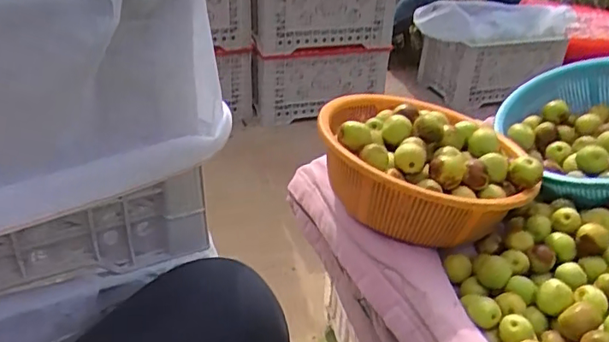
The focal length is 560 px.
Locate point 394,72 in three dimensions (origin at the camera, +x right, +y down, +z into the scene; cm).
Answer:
(32.6, -35.7, 203.2)

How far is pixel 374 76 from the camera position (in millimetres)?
1786

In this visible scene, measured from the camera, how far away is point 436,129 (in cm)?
63.0

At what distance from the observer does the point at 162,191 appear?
461 millimetres

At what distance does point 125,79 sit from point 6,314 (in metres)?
0.212

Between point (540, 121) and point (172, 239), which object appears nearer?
point (172, 239)

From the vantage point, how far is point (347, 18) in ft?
4.904

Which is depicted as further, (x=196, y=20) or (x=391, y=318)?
(x=391, y=318)

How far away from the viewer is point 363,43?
1608 mm

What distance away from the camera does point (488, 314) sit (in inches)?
21.35

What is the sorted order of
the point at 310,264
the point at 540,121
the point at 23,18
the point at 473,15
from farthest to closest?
the point at 473,15 > the point at 310,264 > the point at 540,121 > the point at 23,18

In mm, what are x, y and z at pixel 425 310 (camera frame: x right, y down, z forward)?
(120, 139, 559)

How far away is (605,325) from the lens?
0.531m

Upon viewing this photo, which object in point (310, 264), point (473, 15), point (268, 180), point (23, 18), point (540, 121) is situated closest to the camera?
point (23, 18)

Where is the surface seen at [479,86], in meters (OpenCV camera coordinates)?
(0.579, -0.279, 1.861)

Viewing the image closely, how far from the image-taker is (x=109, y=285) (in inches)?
18.30

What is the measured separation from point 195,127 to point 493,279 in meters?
0.367

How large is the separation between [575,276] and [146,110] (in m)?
0.480

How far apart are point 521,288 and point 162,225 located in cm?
36.9

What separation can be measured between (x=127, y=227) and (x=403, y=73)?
1.676m

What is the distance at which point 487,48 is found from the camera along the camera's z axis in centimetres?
174.0

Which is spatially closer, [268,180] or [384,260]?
[384,260]

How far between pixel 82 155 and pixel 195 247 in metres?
0.148
